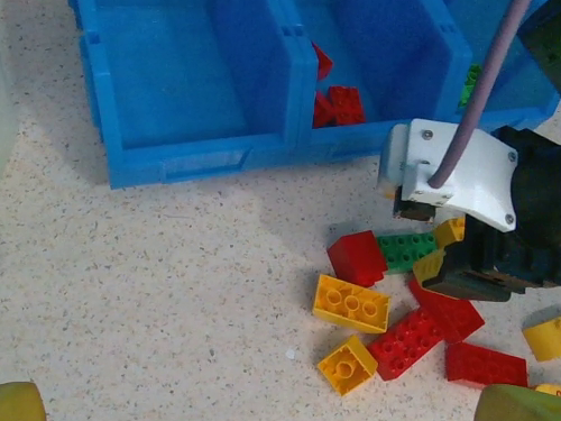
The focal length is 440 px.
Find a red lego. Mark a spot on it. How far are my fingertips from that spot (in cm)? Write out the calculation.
Where the fingertips would meet: pixel (257, 407), depth: about 9.3 cm
Red lego: pixel (357, 258), depth: about 36.4 cm
Forward = object depth - fingertip depth = 36.4 - 9.3 = 27.1 cm
Right of the fingertips: about 8.7 cm
Down from the fingertips: about -2.5 cm
Straight-line distance = sqrt(forward^2 + right^2 + down^2) = sqrt(27.1^2 + 8.7^2 + (-2.5)^2) = 28.6 cm
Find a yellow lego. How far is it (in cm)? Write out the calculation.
Position in the image: (342, 303)
Edges: (315, 294), (387, 318)
Span in the image = sqrt((387 - 315)^2 + (318 - 294)^2) = 76 px
Real span: about 6.3 cm
Depth = focal length * real span / span in the image = 440 * 6.3 / 76 = 36.5 cm
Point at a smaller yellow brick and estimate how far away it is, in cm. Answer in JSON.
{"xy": [559, 337], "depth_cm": 39.6}
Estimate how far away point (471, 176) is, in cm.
24.6
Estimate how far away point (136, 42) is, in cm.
43.5
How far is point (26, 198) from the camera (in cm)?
35.1
